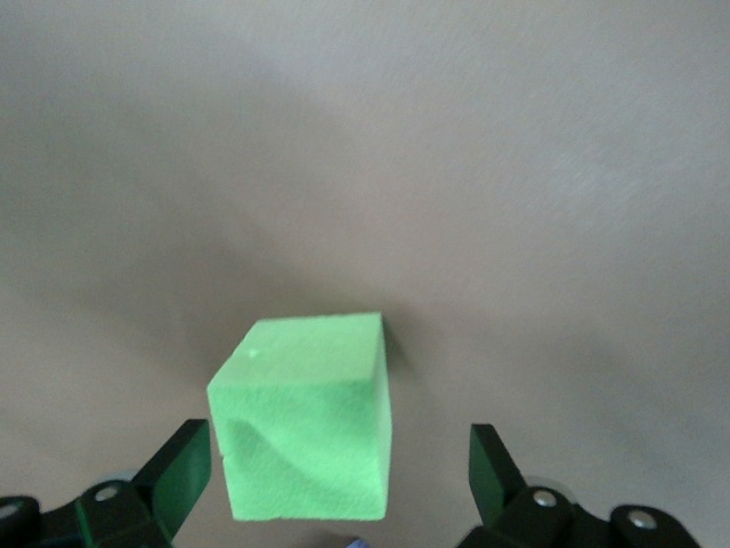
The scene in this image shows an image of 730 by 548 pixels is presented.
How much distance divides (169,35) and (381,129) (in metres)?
0.096

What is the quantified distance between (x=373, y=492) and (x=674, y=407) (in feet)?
0.489

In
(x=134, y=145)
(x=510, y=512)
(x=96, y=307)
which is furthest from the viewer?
(x=96, y=307)

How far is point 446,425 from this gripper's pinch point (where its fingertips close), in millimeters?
72

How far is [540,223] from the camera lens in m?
0.187

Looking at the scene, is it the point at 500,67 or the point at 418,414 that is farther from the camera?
the point at 418,414

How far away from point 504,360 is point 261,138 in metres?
0.147

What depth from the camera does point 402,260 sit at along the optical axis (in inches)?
7.76

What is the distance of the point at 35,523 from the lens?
0.099 meters

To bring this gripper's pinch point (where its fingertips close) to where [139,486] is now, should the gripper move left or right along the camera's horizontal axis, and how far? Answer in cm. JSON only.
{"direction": "left", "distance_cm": 4.9}

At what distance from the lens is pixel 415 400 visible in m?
0.214

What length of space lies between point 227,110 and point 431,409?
0.542ft

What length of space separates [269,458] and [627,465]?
0.569 feet

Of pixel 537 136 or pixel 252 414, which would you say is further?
pixel 537 136

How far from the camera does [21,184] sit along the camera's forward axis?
20.5 cm

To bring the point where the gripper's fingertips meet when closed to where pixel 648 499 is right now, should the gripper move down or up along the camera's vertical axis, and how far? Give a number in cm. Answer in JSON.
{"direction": "down", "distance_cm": 4.7}

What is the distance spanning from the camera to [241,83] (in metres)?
0.184

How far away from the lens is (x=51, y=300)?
220mm

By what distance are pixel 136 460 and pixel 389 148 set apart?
213 mm

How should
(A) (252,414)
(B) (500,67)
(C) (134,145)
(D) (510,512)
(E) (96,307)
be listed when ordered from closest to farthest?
1. (D) (510,512)
2. (A) (252,414)
3. (B) (500,67)
4. (C) (134,145)
5. (E) (96,307)

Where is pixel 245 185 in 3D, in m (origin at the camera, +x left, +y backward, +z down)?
(0.054, -0.195, -0.041)

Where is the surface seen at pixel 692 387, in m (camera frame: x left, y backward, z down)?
(-0.148, -0.200, 0.050)

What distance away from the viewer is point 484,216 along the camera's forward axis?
189mm

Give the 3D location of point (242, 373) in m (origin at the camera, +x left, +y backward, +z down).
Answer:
(0.045, -0.157, 0.034)

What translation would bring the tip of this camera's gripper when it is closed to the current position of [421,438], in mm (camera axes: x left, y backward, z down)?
(-37, -56, 17)

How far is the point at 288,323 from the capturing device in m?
0.203

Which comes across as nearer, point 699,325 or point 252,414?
point 252,414
